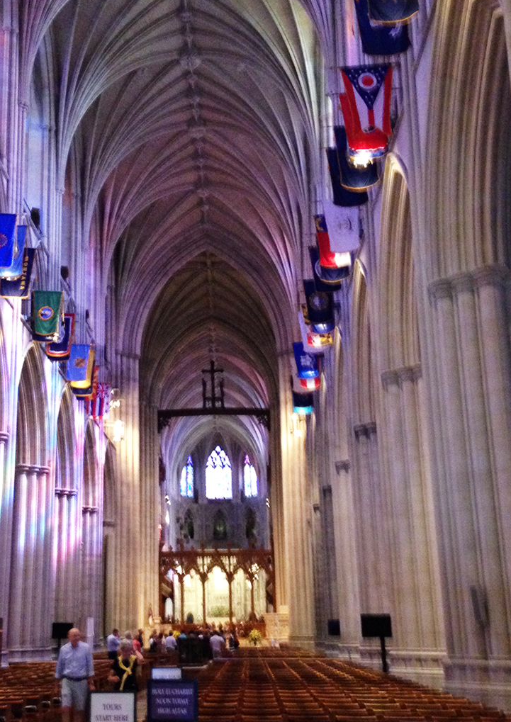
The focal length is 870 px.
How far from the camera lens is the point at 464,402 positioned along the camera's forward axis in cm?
1205

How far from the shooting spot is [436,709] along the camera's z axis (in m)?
8.60

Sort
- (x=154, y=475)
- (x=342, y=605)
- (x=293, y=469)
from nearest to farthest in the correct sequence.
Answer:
1. (x=342, y=605)
2. (x=293, y=469)
3. (x=154, y=475)

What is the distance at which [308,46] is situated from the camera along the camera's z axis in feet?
90.9

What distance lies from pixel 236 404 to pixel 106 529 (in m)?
29.9

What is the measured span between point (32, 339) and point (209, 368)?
3829 centimetres

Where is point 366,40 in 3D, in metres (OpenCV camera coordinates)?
(1.70, -4.93, 13.71)

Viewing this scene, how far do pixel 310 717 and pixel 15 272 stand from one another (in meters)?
14.7

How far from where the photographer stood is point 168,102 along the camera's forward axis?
109 feet

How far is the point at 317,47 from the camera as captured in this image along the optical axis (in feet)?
90.1

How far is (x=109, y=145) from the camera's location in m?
32.3

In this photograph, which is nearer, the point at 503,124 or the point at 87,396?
the point at 503,124

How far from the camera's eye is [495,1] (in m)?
10.8

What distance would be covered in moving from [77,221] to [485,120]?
21.8 m

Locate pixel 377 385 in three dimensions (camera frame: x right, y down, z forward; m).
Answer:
(2.59, 0.52, 18.70)

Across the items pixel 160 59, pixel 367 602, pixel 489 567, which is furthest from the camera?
pixel 160 59

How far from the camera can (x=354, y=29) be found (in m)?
20.1

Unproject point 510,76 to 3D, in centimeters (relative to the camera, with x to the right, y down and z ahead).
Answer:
(246, -274, 864)

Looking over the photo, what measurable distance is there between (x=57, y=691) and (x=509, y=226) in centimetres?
955

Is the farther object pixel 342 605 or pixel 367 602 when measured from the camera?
pixel 342 605

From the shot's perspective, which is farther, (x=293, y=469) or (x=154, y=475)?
(x=154, y=475)

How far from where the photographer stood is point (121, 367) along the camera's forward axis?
4119 cm

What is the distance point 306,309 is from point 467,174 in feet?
39.9
